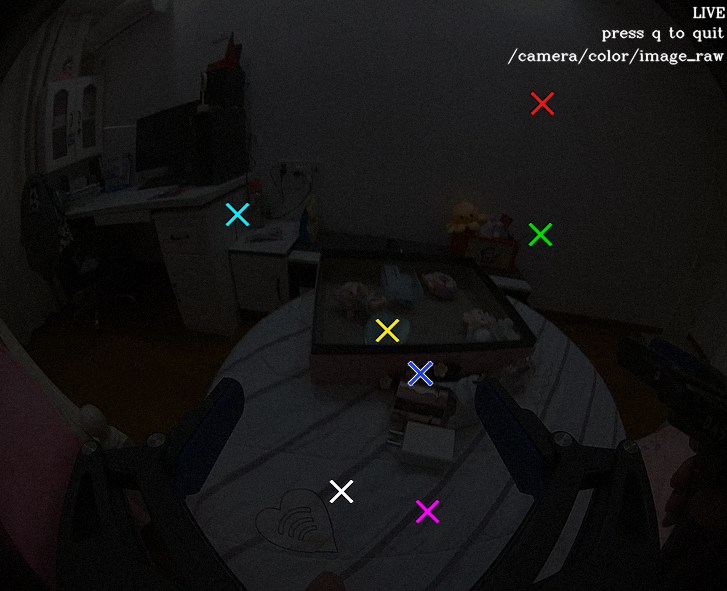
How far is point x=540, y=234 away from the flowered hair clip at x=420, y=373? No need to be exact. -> 157 centimeters or so.
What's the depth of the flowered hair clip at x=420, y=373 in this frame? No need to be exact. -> 30 centimeters or so.
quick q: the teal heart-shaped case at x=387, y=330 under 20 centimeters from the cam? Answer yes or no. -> no
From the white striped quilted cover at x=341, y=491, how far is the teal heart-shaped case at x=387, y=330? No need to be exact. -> Somewhere around 19 centimeters.
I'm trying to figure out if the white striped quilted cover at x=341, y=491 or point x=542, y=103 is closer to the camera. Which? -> Pretty sure it's the white striped quilted cover at x=341, y=491.
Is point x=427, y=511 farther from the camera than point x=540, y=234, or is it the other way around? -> Point x=540, y=234 is more distant.
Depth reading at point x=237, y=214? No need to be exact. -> Estimated at 127 centimeters.
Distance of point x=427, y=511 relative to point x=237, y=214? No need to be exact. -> About 140 centimeters apart.
